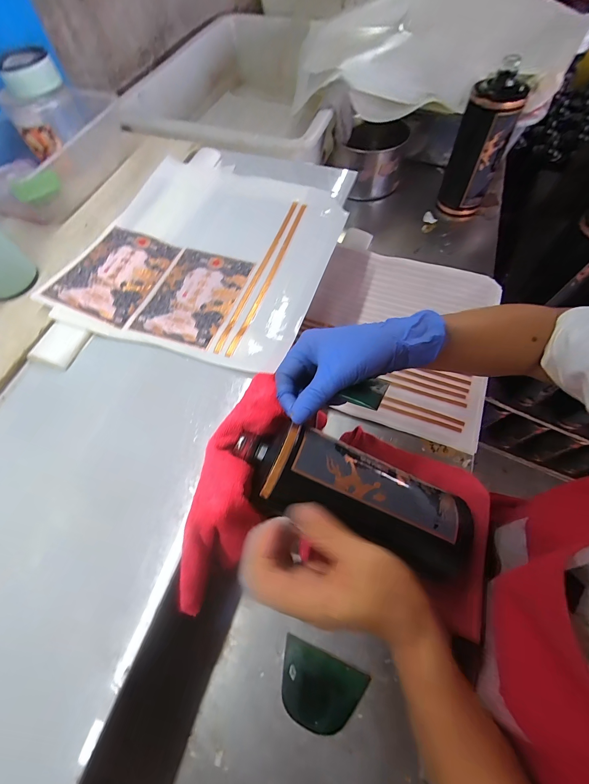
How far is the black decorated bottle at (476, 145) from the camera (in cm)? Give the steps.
Opposite edges: (517, 55), (450, 216)
Real size ≈ 28.9 cm
Size in the image = sqrt((517 - 450)^2 + (216 - 55)^2) = 174 px
Focal length ≈ 320 px
Distance from the camera = focal length * real size / size in the image = 320 * 28.9 / 174 = 53.1 cm
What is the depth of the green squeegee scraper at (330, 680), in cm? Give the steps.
Opposite edges: (285, 640), (368, 685)
Real size ≈ 8.8 cm
Size in the image = sqrt((368 - 285)^2 + (685 - 640)^2) = 94 px
Distance from the camera = focal length * real size / size in the image = 320 * 8.8 / 94 = 30.0 cm
